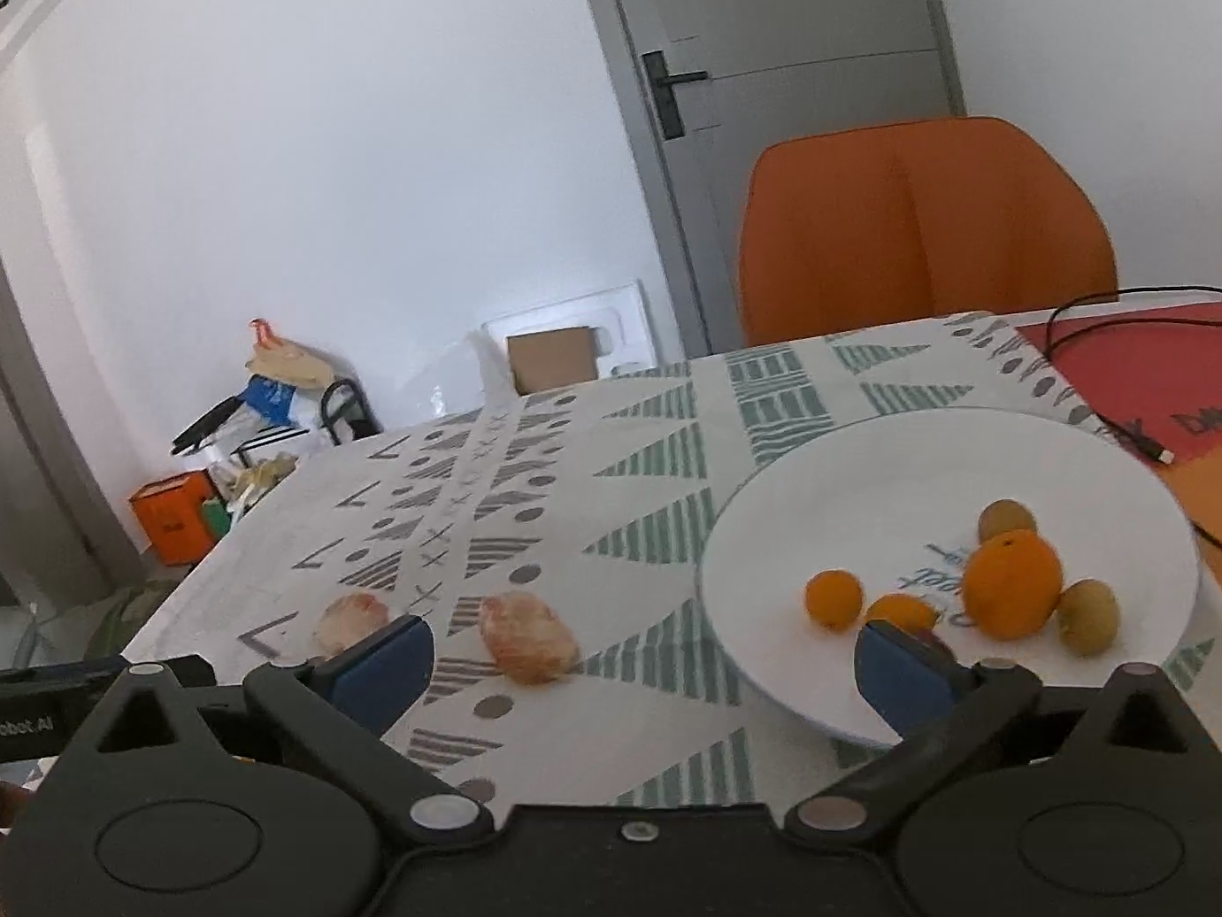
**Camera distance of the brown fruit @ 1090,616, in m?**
Approx. 0.19 m.

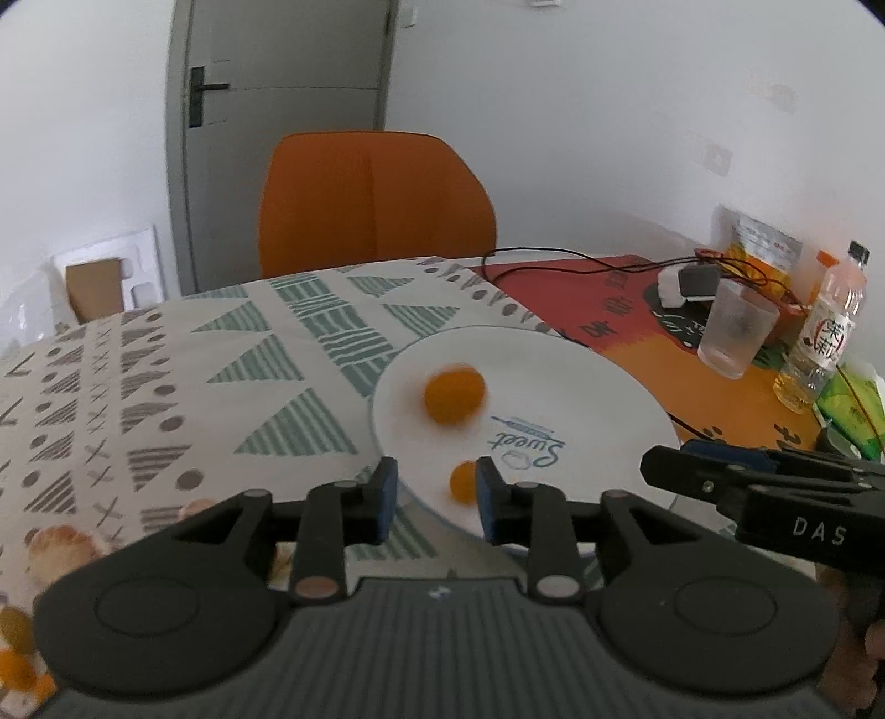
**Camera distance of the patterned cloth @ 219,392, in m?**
Approx. 0.28 m.

